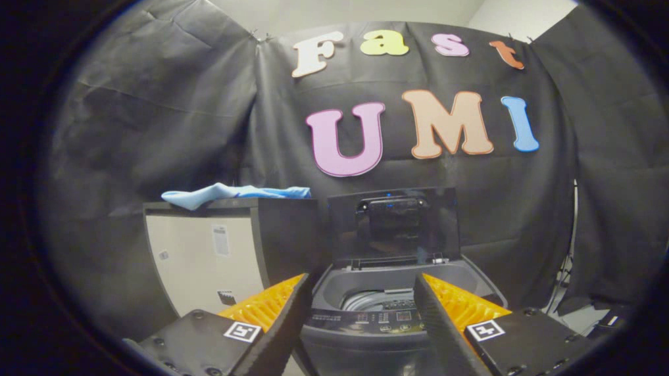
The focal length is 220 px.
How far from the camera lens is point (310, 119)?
0.835 m

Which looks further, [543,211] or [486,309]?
[543,211]

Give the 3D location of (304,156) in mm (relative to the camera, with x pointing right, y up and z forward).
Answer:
(-122, 144, 843)

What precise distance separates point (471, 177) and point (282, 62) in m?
1.058

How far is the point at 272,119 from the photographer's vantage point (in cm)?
85.9

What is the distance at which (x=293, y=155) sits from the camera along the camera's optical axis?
0.851 m

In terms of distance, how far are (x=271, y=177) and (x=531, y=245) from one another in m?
1.155

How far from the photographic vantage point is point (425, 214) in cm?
51.6

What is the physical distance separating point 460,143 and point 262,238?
2.412 ft

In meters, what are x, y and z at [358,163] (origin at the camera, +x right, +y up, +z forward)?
(0.087, 0.104, 0.778)

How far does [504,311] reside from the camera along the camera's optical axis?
6.6 cm

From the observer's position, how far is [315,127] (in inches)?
32.60

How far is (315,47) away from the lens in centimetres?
84.7

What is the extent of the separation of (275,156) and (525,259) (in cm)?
118.1

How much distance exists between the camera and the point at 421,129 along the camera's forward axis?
2.349 ft

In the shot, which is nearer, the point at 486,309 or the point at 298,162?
the point at 486,309

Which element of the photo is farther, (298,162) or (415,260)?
(298,162)
